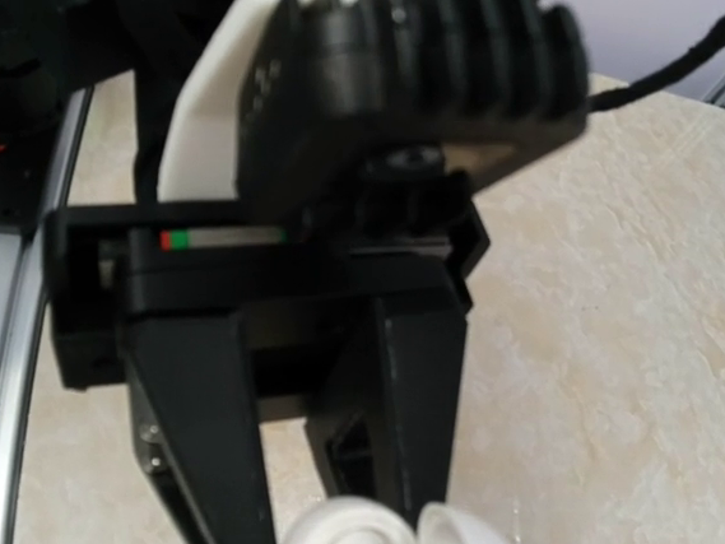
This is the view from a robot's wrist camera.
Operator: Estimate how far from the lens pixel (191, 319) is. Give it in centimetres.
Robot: 11.6
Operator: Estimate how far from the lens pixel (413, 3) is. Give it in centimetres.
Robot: 6.2
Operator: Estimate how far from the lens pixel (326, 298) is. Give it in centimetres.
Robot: 12.7
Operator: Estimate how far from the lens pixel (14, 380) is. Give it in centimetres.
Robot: 34.2
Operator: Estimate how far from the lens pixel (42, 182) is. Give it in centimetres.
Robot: 40.1
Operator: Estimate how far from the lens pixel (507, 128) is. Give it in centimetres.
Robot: 6.8
